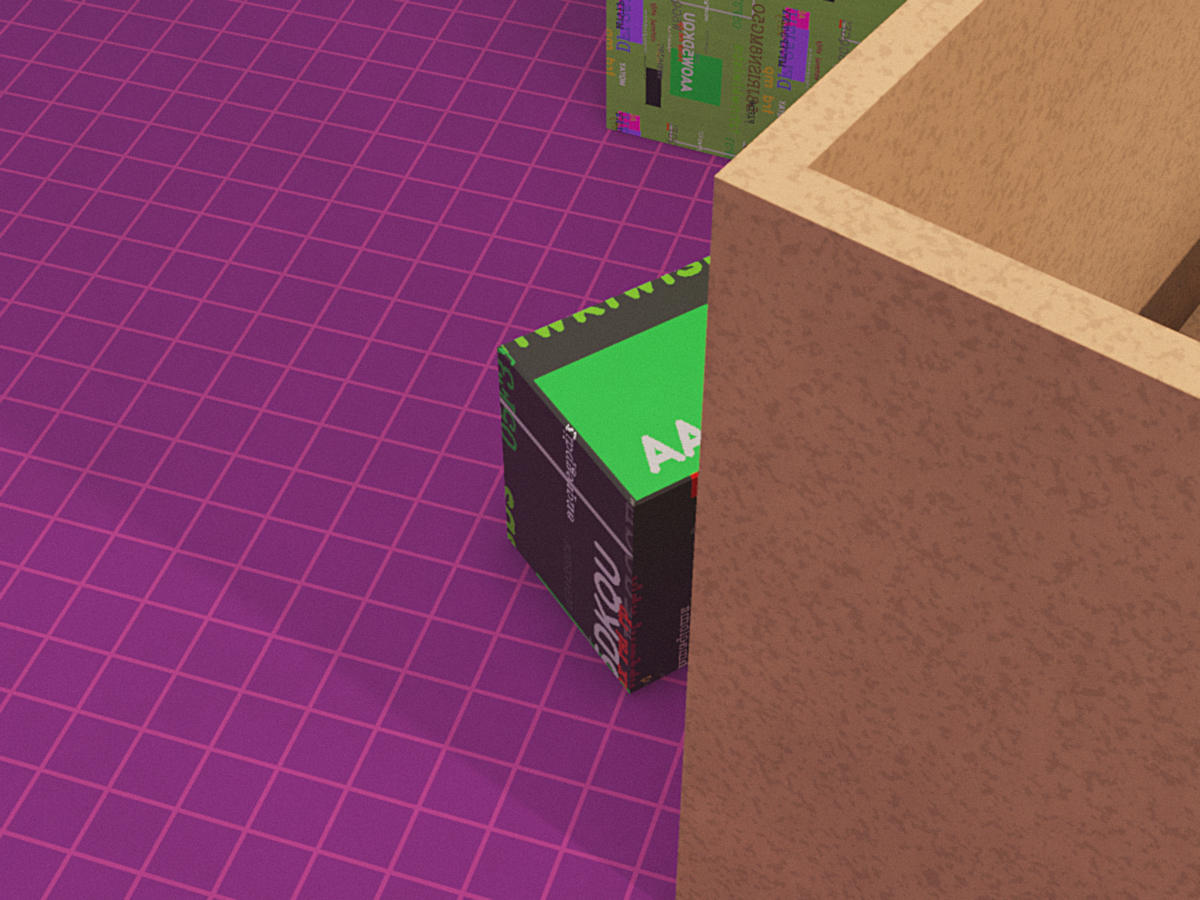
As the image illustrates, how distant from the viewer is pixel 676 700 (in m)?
0.497

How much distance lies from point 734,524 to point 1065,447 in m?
0.077

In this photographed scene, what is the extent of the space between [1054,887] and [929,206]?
0.410 ft

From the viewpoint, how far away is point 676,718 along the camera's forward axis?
19.40 inches

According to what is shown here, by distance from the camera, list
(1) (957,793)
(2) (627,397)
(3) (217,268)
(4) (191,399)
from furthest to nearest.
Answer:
(3) (217,268), (4) (191,399), (2) (627,397), (1) (957,793)

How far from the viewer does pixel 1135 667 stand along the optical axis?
30.3cm

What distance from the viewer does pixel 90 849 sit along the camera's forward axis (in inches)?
18.39

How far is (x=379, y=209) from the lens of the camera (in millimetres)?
628

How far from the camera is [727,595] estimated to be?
361 millimetres

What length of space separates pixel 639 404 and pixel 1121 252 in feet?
0.416

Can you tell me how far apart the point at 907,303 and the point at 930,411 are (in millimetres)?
20

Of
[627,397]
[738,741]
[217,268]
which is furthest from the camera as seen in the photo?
[217,268]

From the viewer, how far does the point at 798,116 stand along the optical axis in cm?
30.4

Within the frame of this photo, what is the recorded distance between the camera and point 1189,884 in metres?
0.328

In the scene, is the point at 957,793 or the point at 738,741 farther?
the point at 738,741

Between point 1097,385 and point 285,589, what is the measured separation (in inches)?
11.68

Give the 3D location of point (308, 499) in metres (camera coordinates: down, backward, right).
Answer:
(0.014, -0.543, -0.081)

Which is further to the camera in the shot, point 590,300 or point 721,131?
point 721,131

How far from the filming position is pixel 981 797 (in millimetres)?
350

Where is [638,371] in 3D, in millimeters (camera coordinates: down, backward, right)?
(-19, -473, 9)

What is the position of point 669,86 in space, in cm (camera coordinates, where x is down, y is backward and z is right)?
(-11.8, -63.3, 2.3)

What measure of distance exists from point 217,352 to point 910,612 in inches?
12.16

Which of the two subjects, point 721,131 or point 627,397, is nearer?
point 627,397
